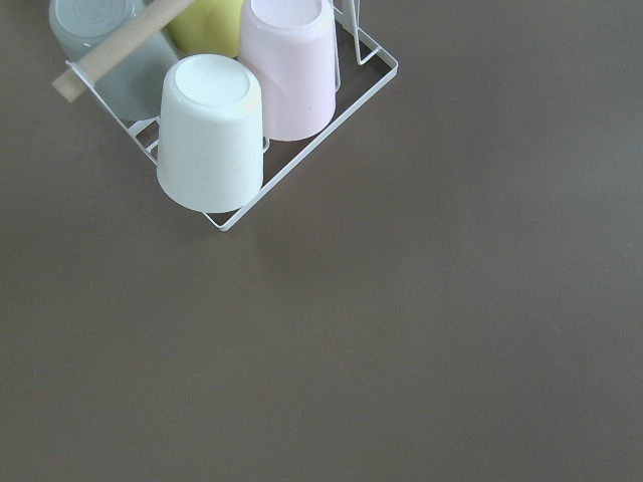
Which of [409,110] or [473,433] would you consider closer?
[473,433]

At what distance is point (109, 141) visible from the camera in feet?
1.290

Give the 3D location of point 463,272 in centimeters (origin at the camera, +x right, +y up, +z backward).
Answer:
(11.0, -2.2, -36.3)

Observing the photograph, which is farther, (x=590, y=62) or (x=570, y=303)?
(x=590, y=62)

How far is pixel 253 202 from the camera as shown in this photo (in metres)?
0.374

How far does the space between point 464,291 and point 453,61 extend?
0.195m

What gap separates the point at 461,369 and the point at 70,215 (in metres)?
0.333

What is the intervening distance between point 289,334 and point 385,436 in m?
0.102

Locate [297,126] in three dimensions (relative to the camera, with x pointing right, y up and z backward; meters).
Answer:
(-0.015, 0.075, -0.299)

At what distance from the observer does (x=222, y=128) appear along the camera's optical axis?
25.2cm

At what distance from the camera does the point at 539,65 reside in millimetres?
394

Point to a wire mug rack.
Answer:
(311, 146)

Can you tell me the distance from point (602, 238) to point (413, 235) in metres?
0.147

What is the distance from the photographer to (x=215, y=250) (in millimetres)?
372

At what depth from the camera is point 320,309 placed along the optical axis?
361 millimetres

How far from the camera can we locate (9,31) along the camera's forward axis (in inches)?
16.46

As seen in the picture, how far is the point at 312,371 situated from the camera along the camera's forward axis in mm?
353
